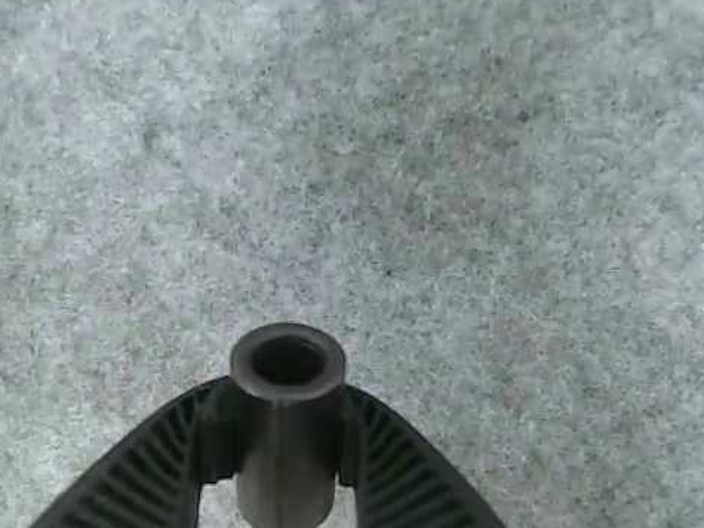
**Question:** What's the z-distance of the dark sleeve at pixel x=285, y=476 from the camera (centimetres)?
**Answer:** 11.9

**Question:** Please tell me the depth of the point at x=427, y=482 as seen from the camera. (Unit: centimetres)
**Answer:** 10.0

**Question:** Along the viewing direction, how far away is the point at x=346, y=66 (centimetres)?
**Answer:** 19.7

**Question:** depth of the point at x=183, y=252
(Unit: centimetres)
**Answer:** 20.1

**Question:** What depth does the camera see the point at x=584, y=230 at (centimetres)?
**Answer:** 19.0

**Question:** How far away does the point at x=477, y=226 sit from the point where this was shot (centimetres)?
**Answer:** 19.2

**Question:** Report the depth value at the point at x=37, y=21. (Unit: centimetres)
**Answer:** 20.6

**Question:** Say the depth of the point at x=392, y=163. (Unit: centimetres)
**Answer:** 19.5

